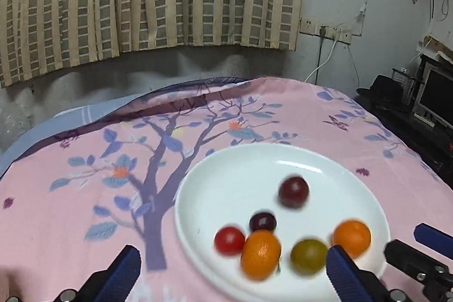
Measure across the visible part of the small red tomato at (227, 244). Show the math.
Physical size ≈ 2.9 cm
Endpoints: (224, 255), (234, 226)
Apparent size = √((234 − 224)² + (255 − 226)²) = 31 px
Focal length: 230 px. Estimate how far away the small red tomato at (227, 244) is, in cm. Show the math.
Distance = focal length × physical size ÷ apparent size = 230 × 2.9 ÷ 31 = 21.5 cm
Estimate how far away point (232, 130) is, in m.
0.424
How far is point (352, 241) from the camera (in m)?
0.210
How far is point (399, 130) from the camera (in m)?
0.930
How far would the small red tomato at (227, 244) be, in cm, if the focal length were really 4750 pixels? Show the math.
Distance = focal length × physical size ÷ apparent size = 4750 × 2.9 ÷ 31 = 444.4 cm
